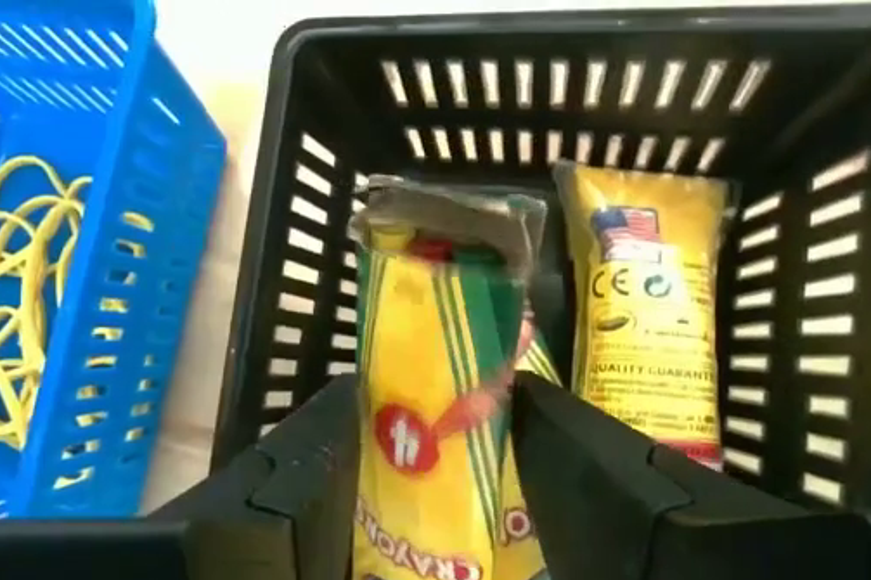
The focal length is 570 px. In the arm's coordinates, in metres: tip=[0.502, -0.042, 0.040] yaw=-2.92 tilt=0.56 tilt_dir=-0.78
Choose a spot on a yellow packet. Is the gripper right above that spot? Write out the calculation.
Yellow packet: at (432, 431)
Spot straight below the gripper: (447, 405)
Error right in the picture ≈ 0.000 m
Error up in the picture ≈ -0.004 m
Picture right, in the arm's axes = (cos(yaw), sin(yaw)) = (cos(-2.92), sin(-2.92)) = (-0.976, -0.220)
Picture up, in the arm's axes = (-sin(yaw), cos(yaw)) = (0.220, -0.976)
Move = error right × picture right + error up × picture up = 0.000 × (-0.976, -0.220) + (-0.004) × (0.220, -0.976) = (-0.001, 0.004) m
Goal = tip + move = (0.502, -0.042) + (-0.001, 0.004) = (0.501, -0.038) m
Distance to move = √((-0.001)² + 0.004²) = 0.004 m
Lined up (within 0.02 m)? 0.004 < 0.02, so yes
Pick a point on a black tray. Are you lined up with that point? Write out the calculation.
Black tray: at (812, 104)
Spot straight below the gripper: (447, 405)
Error right in the picture ≈ 0.065 m
Error up in the picture ≈ 0.054 m
Picture right, in the arm's axes = (cos(yaw), sin(yaw)) = (cos(-2.92), sin(-2.92)) = (-0.976, -0.220)
Picture up, in the arm's axes = (-sin(yaw), cos(yaw)) = (0.220, -0.976)
Move = error right × picture right + error up × picture up = 0.065 × (-0.976, -0.220) + 0.054 × (0.220, -0.976) = (-0.052, -0.067) m
Goal = tip + move = (0.502, -0.042) + (-0.052, -0.067) = (0.450, -0.109) m
Distance to move = √((-0.052)² + (-0.067)²) = 0.085 m
Lined up (within 0.02 m)? 0.085 ≥ 0.02, so no
